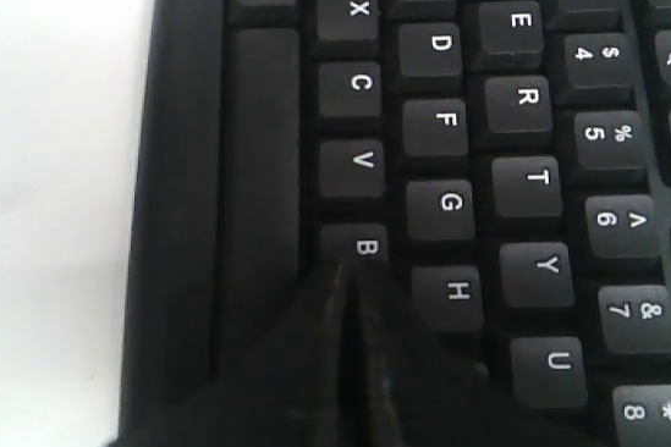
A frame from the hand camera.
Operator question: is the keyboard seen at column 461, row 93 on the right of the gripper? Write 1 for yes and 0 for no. 1
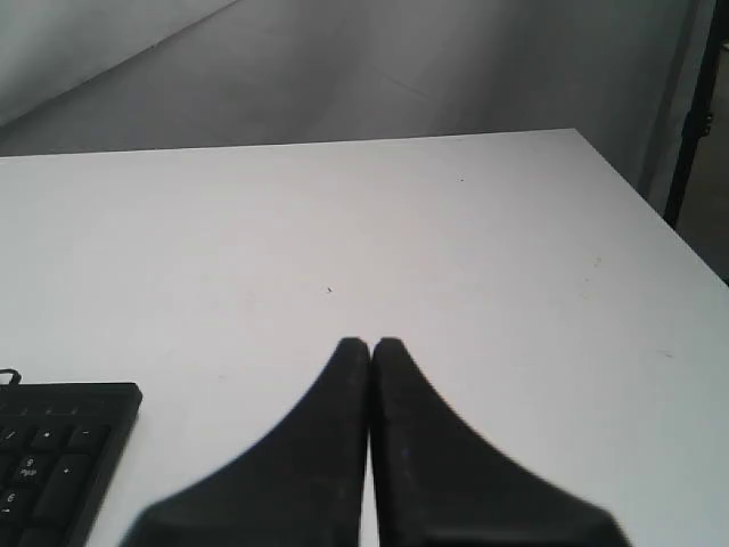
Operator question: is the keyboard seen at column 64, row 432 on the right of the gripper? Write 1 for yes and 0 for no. 0
